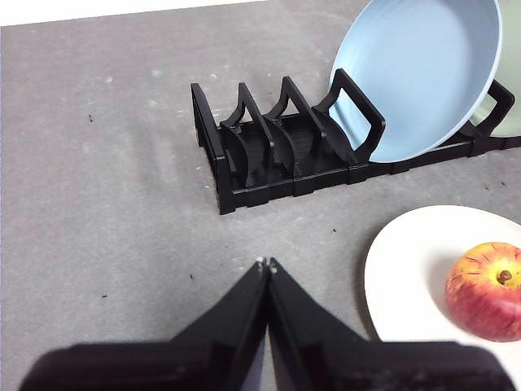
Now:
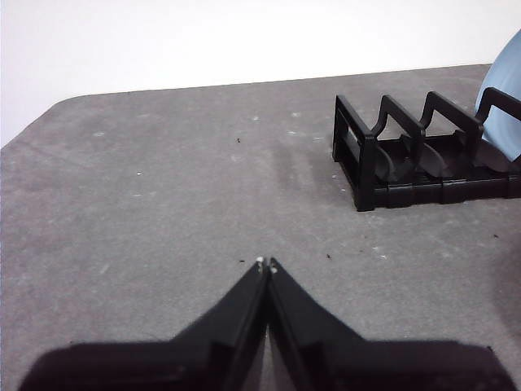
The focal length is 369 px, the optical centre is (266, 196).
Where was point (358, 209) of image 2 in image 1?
[221, 212]
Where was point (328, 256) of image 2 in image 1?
[191, 276]
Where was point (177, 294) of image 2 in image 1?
[39, 349]
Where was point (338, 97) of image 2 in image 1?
[192, 86]
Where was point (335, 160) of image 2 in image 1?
[199, 145]
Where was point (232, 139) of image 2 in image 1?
[82, 117]
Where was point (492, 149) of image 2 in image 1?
[340, 132]
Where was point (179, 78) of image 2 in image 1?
[6, 14]
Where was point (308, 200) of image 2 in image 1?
[172, 205]
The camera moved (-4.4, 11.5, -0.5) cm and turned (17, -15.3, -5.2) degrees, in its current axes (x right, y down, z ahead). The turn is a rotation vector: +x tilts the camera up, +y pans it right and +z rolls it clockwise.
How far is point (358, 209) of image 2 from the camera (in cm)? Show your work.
In image 1: (221, 212)
Lens distortion: small
Without the rotation = (221, 212) rotated by (-17, 15.3, 5.2) degrees = (314, 327)
Shift in y = 327 - 209 = 118 px
Pixels from centre = 327 - 196 = 131 px
Depth = (focal length * move down - pixels from centre * move ahead) / shift = (369 * 11.5 - 131 * (-0.5)) / 118 = (4243.5 - (-65.5)) / 118 = 4309 / 118 = 36.5 cm
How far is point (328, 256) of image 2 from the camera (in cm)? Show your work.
In image 1: (191, 276)
Lens distortion: small
Without the rotation = (191, 276) rotated by (-17, 15.3, 5.2) degrees = (275, 396)
Shift in y = 396 - 256 = 140 px
Pixels from centre = 396 - 196 = 200 px
Depth = (focal length * move down - pixels from centre * move ahead) / shift = (369 * 11.5 - 200 * (-0.5)) / 140 = (4243.5 - (-100)) / 140 = 4343.5 / 140 = 31.0 cm
